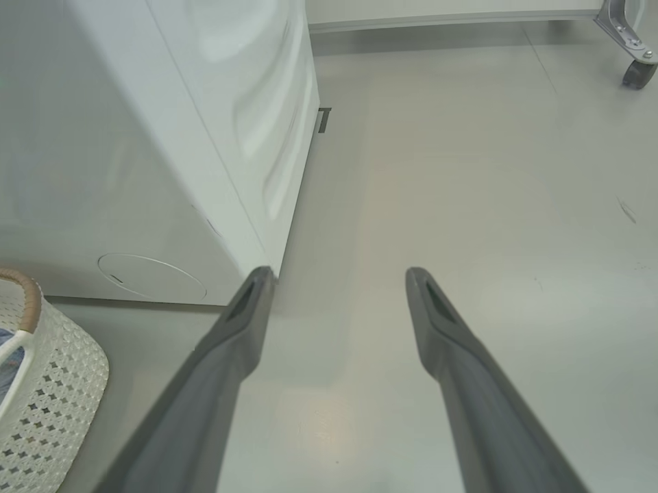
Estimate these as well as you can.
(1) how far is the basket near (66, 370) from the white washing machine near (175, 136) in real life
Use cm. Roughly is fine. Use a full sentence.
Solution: The direct distance between the white washing machine near (175, 136) and the basket near (66, 370) works out to 27cm.
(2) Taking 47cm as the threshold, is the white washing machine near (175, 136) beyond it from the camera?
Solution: no
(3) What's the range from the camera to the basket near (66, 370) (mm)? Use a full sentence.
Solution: Along the camera's viewing axis, the basket near (66, 370) is 317mm out.
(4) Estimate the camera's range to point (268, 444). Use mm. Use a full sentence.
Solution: The estimated depth of point (268, 444) from the camera is 333mm.
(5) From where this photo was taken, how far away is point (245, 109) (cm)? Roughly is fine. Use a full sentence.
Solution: The range from the camera to point (245, 109) is 35cm.
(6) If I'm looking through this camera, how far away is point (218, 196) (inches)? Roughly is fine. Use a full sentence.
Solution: The distance from the camera to point (218, 196) is 11in.
